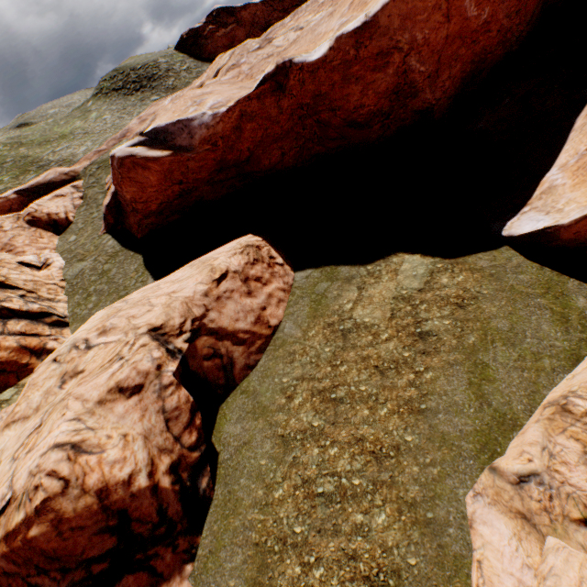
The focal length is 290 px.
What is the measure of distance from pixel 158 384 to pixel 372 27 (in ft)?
60.4

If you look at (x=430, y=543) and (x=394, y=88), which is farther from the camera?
(x=394, y=88)

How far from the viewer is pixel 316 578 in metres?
7.86

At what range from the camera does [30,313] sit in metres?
16.6

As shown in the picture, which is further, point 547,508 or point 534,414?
point 534,414

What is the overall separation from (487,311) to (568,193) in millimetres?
5864

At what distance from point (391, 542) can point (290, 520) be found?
2866 millimetres

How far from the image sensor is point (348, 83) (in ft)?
52.3

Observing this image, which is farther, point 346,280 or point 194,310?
point 346,280

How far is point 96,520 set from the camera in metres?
7.88

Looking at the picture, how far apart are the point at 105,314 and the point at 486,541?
53.3ft

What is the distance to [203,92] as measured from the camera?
19625 mm

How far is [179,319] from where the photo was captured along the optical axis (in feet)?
39.8

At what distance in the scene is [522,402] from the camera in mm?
9336

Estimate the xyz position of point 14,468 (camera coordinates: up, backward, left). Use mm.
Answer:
(-5121, -8602, 8185)

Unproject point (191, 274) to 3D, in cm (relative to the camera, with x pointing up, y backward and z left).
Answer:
(91, -1416, 494)

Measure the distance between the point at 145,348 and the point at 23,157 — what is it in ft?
150

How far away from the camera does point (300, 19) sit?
3569 centimetres

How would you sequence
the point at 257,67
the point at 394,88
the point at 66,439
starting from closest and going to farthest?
1. the point at 66,439
2. the point at 394,88
3. the point at 257,67

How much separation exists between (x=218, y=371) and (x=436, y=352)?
853cm

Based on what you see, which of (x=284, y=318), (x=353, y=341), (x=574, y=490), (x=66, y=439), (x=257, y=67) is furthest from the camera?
(x=257, y=67)

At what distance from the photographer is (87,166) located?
31.1m

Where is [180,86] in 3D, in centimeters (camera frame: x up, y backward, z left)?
(3160, -4484, 1731)
